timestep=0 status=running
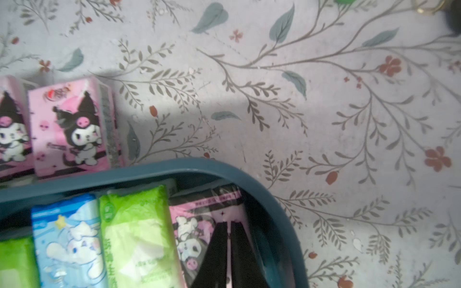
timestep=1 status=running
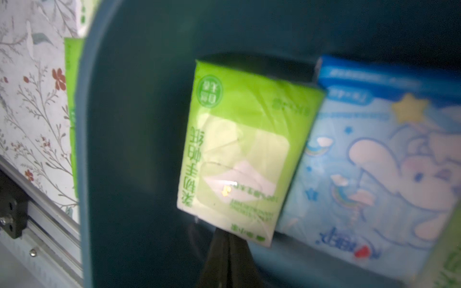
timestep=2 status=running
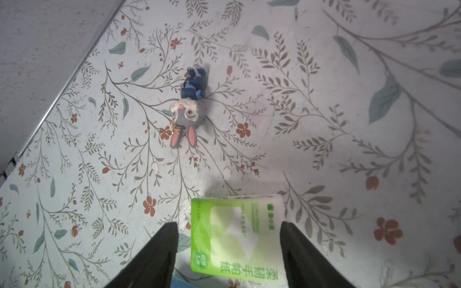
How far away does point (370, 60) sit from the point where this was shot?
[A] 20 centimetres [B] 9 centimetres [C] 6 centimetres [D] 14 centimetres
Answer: D
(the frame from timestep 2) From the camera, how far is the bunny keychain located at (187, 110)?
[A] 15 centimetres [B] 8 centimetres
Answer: A
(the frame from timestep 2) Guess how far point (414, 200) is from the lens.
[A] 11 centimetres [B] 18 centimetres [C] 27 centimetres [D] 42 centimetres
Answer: A
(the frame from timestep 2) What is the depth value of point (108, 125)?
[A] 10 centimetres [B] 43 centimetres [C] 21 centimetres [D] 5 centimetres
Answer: C
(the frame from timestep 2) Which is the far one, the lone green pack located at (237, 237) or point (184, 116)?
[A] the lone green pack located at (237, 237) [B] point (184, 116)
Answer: B
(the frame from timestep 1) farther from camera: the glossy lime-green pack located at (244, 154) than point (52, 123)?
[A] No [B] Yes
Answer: A
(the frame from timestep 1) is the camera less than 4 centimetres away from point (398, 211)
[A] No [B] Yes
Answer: A
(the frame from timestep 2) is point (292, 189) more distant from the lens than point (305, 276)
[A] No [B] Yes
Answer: B
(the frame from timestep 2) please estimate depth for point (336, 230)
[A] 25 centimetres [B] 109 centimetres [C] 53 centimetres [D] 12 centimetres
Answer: D
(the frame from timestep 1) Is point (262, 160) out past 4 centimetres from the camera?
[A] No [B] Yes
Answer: B
